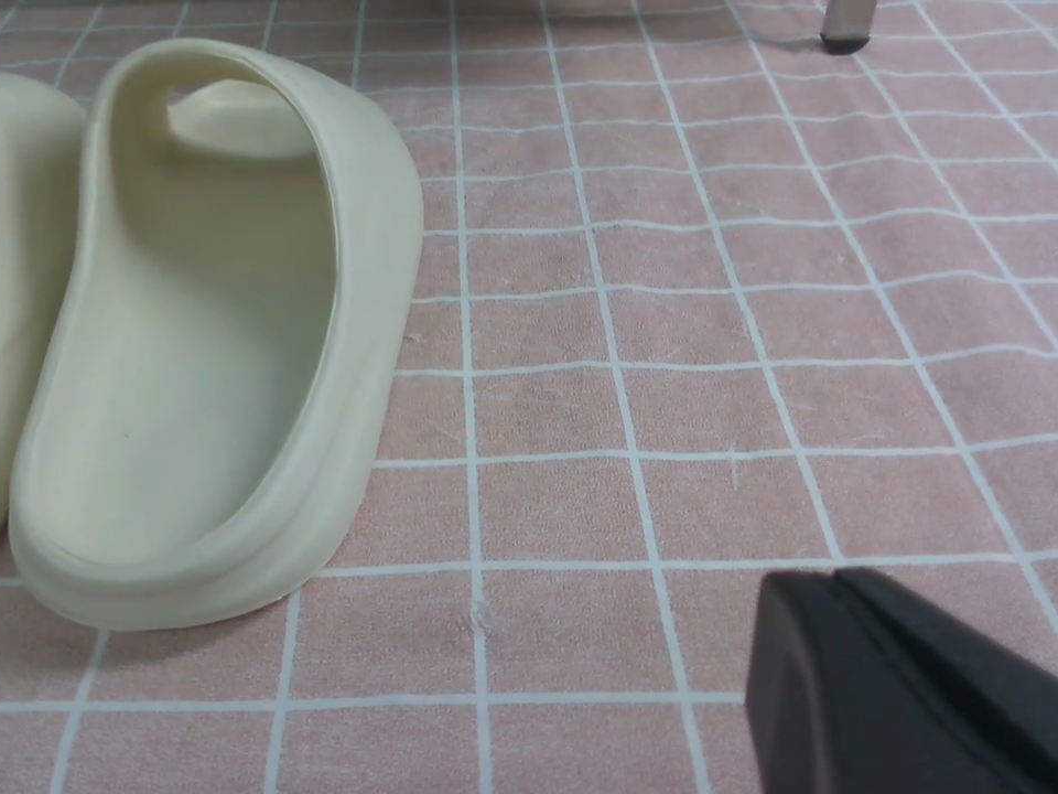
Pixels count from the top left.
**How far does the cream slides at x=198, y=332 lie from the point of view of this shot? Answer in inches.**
approx. 12.6 inches

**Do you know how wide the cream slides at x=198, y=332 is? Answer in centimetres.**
approx. 10.0 centimetres

